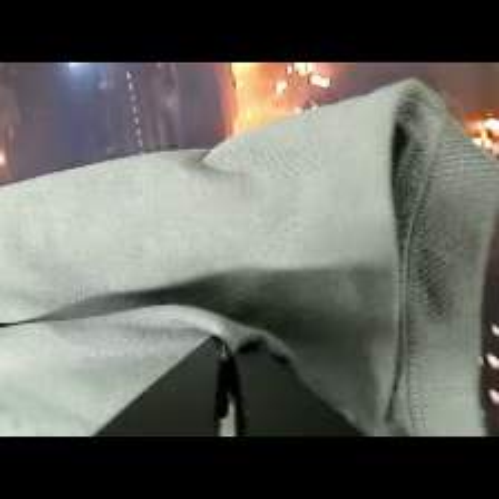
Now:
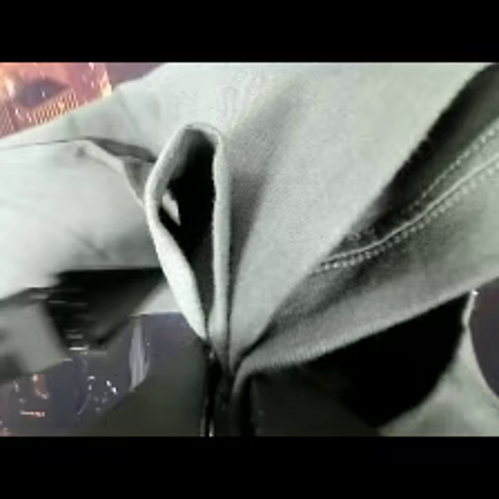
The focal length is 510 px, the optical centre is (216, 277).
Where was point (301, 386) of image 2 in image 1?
on the gripper
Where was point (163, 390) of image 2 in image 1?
on the gripper
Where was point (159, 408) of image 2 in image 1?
on the gripper
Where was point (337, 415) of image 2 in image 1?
on the gripper
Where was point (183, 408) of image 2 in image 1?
on the gripper
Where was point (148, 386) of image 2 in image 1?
on the gripper
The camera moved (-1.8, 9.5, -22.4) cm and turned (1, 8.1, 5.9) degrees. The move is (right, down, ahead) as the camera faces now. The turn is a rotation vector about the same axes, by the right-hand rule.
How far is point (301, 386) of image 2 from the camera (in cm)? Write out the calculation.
Same point in image 1: it moves with the camera, so can't triangulate
Depth by eye ≈ 12.1 cm
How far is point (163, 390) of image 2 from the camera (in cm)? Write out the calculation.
Same point in image 1: it moves with the camera, so can't triangulate
Depth by eye ≈ 11.8 cm
